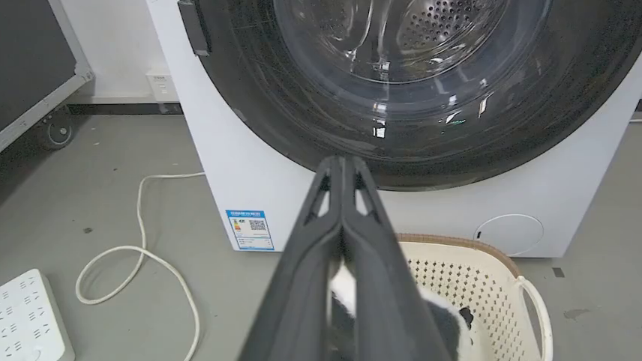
| shallower of the surface at (x=70, y=27) and the surface at (x=501, y=302) | The surface at (x=501, y=302). |
| the surface at (x=142, y=2) depth estimate | 1.003 m. |
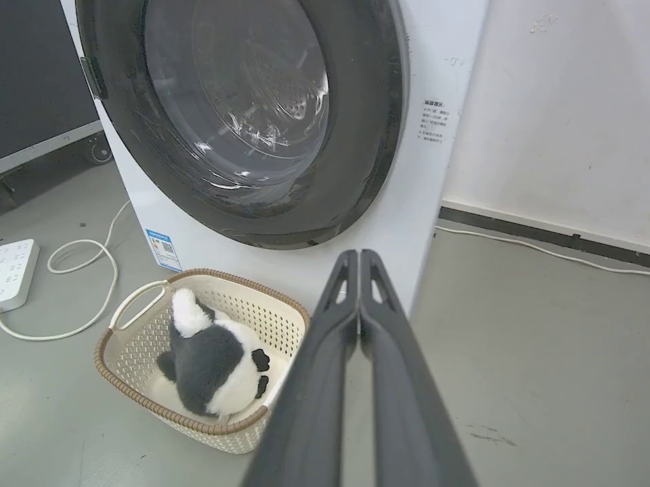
| shallower of the surface at (x=336, y=118) and the surface at (x=526, y=184) | The surface at (x=336, y=118). |
| the surface at (x=451, y=199) depth estimate | 0.979 m. |
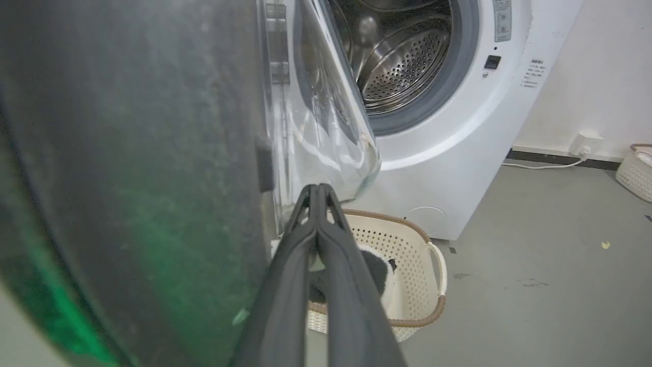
| shallower of the surface at (x=447, y=225) and the surface at (x=469, y=163) | The surface at (x=469, y=163). |
| the surface at (x=571, y=90) depth estimate | 0.895 m. |
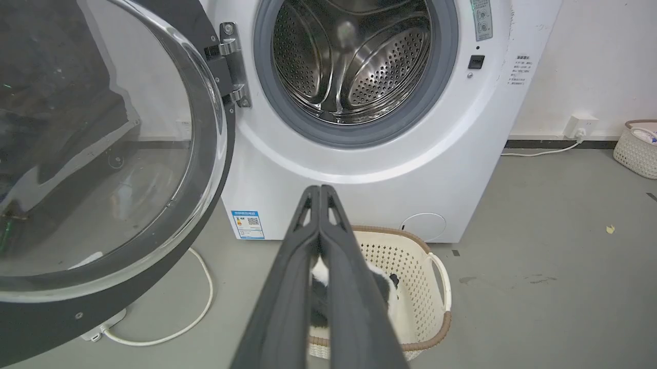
| shallower of the surface at (x=535, y=60) and the surface at (x=473, y=236) | The surface at (x=535, y=60). |
| the surface at (x=220, y=267) depth estimate | 0.649 m. |
